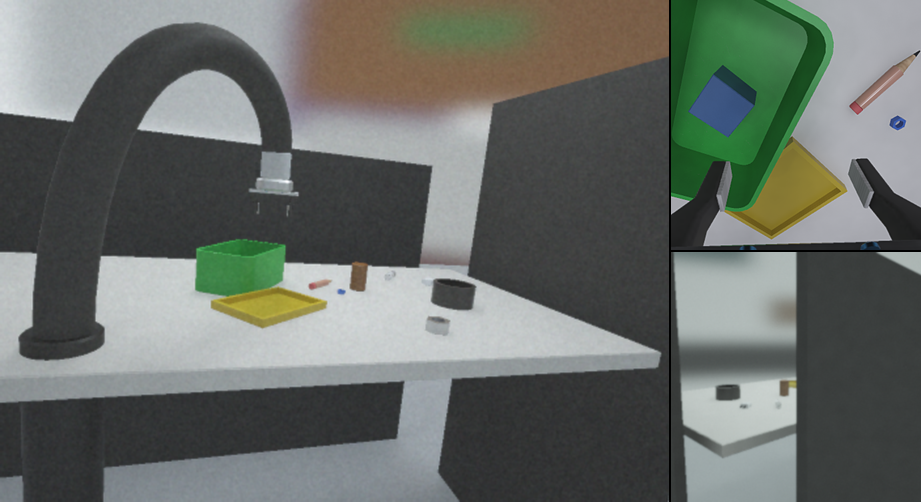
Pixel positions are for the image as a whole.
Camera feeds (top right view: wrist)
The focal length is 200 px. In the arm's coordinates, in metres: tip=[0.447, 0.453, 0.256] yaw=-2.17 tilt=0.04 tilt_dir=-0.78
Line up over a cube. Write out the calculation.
Cube: pixel (724, 101)
Spot straight below the gripper: (778, 85)
Offset right in the picture ≈ -0.055 m
Offset up in the picture ≈ -0.003 m
Picture right, in the arm's axes = (cos(yaw), sin(yaw)) = (cos(-2.17), sin(-2.17)) = (-0.564, -0.826)
Picture up, in the arm's axes = (-sin(yaw), cos(yaw)) = (0.826, -0.564)
Move = offset right * picture right + offset up * picture up = -0.055 * (-0.564, -0.826) + (-0.003) * (0.826, -0.564) = (0.029, 0.047) m
Goal = tip + move = (0.447, 0.453) + (0.029, 0.047) = (0.476, 0.500) m
Length of the move = sqrt(0.029^2 + 0.047^2) = 0.055 m
Lined up before the move (within 0.02 m)? 0.055 >= 0.02, so no
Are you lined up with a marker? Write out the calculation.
Marker: pixel (882, 85)
Spot straight below the gripper: (778, 85)
Offset right in the picture ≈ 0.119 m
Offset up in the picture ≈ 0.004 m
Picture right, in the arm's axes = (cos(yaw), sin(yaw)) = (cos(-2.17), sin(-2.17)) = (-0.564, -0.826)
Picture up, in the arm's axes = (-sin(yaw), cos(yaw)) = (0.826, -0.564)
Move = offset right * picture right + offset up * picture up = 0.119 * (-0.564, -0.826) + 0.004 * (0.826, -0.564) = (-0.064, -0.101) m
Goal = tip + move = (0.447, 0.453) + (-0.064, -0.101) = (0.383, 0.352) m
Length of the move = sqrt((-0.064)^2 + (-0.101)^2) = 0.120 m
Lined up (within 0.02 m)? 0.120 >= 0.02, so no
